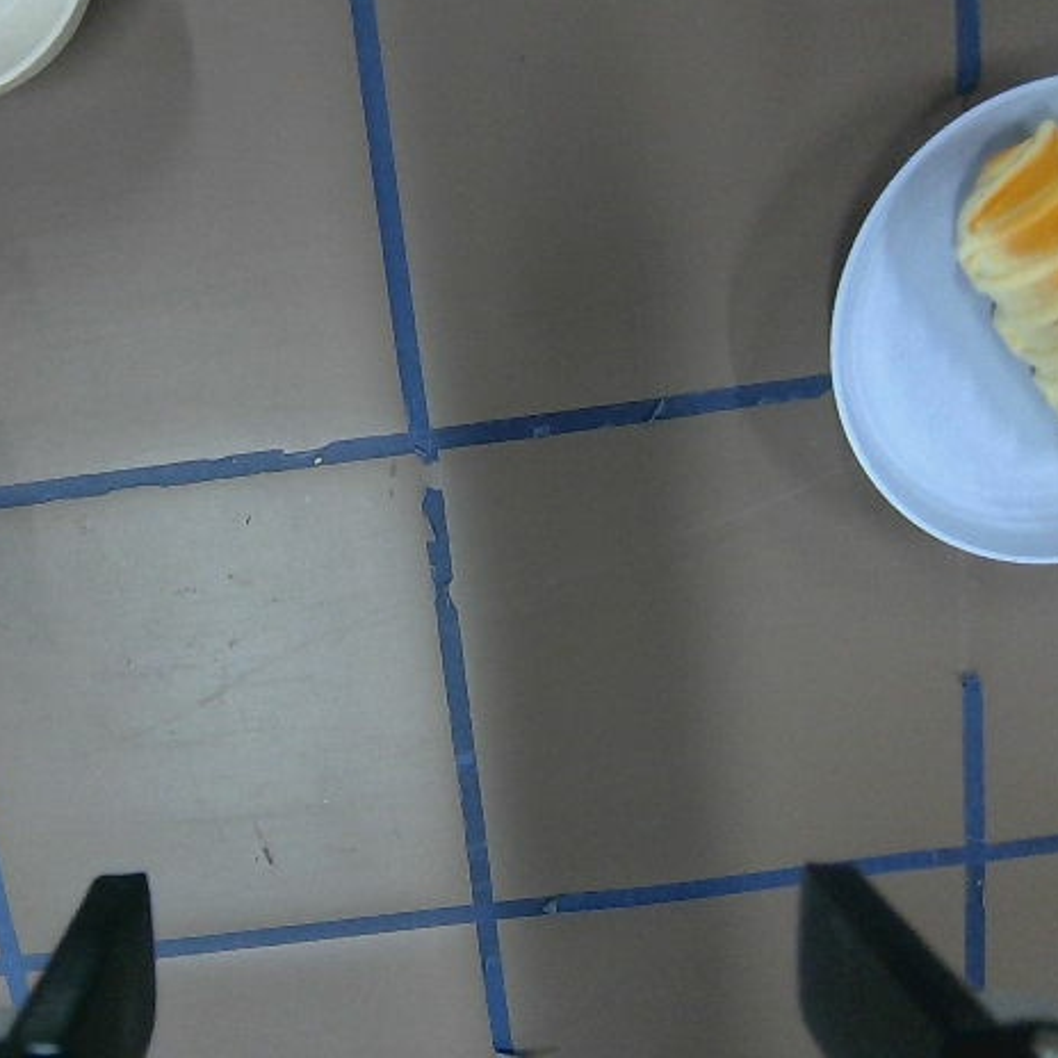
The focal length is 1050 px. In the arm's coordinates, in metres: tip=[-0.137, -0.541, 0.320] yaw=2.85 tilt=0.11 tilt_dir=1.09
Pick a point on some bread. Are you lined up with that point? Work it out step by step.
Bread: pixel (1034, 215)
Where the gripper would land: (427, 487)
Offset right in the image ≈ 0.232 m
Offset up in the image ≈ 0.114 m
Image right, in the arm's axes = (cos(yaw), sin(yaw)) = (cos(2.85), sin(2.85)) = (-0.958, 0.287)
Image up, in the arm's axes = (-sin(yaw), cos(yaw)) = (-0.287, -0.958)
Move = offset right · image right + offset up · image up = 0.232 · (-0.958, 0.287) + 0.114 · (-0.287, -0.958) = (-0.255, -0.043) m
New position = tip + move = (-0.137, -0.541) + (-0.255, -0.043) = (-0.392, -0.584) m
Distance to move = √((-0.255)² + (-0.043)²) = 0.259 m
Lined up (within 0.02 m)? 0.259 ≥ 0.02, so no
